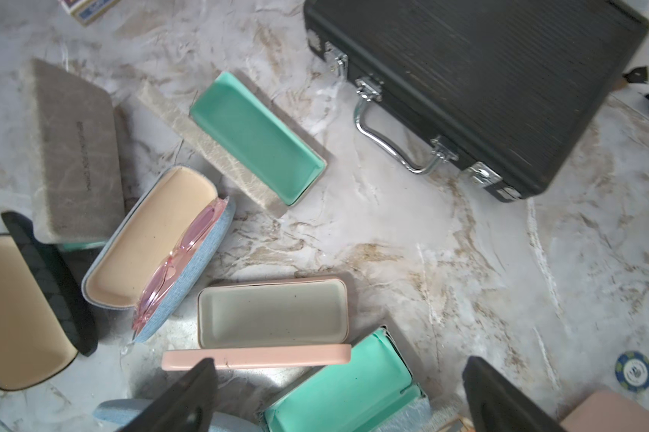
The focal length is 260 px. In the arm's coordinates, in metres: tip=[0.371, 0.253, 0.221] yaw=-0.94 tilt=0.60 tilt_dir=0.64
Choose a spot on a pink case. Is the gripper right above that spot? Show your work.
Pink case: at (271, 311)
Going straight down, the gripper lands at: (346, 299)
Offset right in the image ≈ -0.086 m
Offset up in the image ≈ -0.013 m
Image right, in the arm's axes = (cos(yaw), sin(yaw)) = (cos(-0.94), sin(-0.94)) = (0.590, -0.808)
Image up, in the arm's axes = (-sin(yaw), cos(yaw)) = (0.808, 0.590)
Move = offset right × image right + offset up × image up = -0.086 × (0.590, -0.808) + (-0.013) × (0.808, 0.590) = (-0.061, 0.062) m
New position = tip + move = (0.371, 0.253) + (-0.061, 0.062) = (0.310, 0.315) m
Distance to move = √((-0.061)² + 0.062²) = 0.087 m
Lined up (within 0.02 m)? 0.087 ≥ 0.02, so no
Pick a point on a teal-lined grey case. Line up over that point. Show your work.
Teal-lined grey case: at (255, 137)
Going straight down, the gripper lands at: (346, 299)
Offset right in the image ≈ -0.108 m
Offset up in the image ≈ 0.176 m
Image right, in the arm's axes = (cos(yaw), sin(yaw)) = (cos(-0.94), sin(-0.94)) = (0.590, -0.808)
Image up, in the arm's axes = (-sin(yaw), cos(yaw)) = (0.808, 0.590)
Move = offset right × image right + offset up × image up = -0.108 × (0.590, -0.808) + 0.176 × (0.808, 0.590) = (0.078, 0.191) m
New position = tip + move = (0.371, 0.253) + (0.078, 0.191) = (0.449, 0.444) m
Distance to move = √(0.078² + 0.191²) = 0.206 m
Lined up before moving (within 0.02 m)? 0.206 ≥ 0.02, so no
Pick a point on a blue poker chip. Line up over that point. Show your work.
Blue poker chip: at (634, 370)
Going straight down, the gripper lands at: (346, 299)
Offset right in the image ≈ 0.325 m
Offset up in the image ≈ -0.072 m
Image right, in the arm's axes = (cos(yaw), sin(yaw)) = (cos(-0.94), sin(-0.94)) = (0.590, -0.808)
Image up, in the arm's axes = (-sin(yaw), cos(yaw)) = (0.808, 0.590)
Move = offset right × image right + offset up × image up = 0.325 × (0.590, -0.808) + (-0.072) × (0.808, 0.590) = (0.134, -0.305) m
New position = tip + move = (0.371, 0.253) + (0.134, -0.305) = (0.505, -0.052) m
Distance to move = √(0.134² + (-0.305)²) = 0.333 m
Lined up before moving (within 0.02 m)? 0.333 ≥ 0.02, so no
